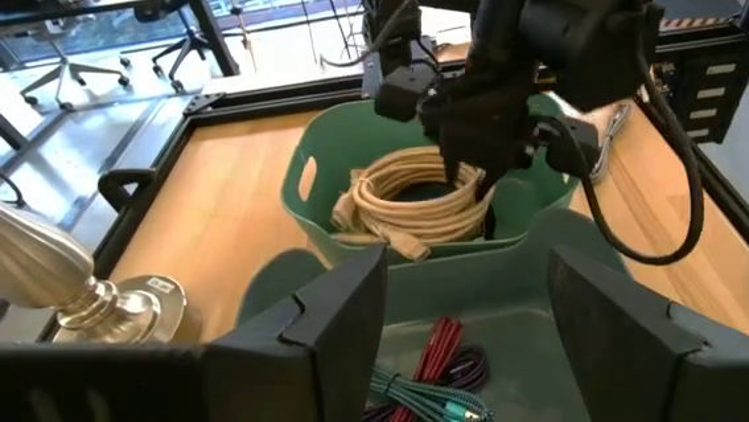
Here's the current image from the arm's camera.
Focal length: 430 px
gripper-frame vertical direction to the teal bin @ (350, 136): Down.
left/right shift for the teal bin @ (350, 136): 103 millimetres left.
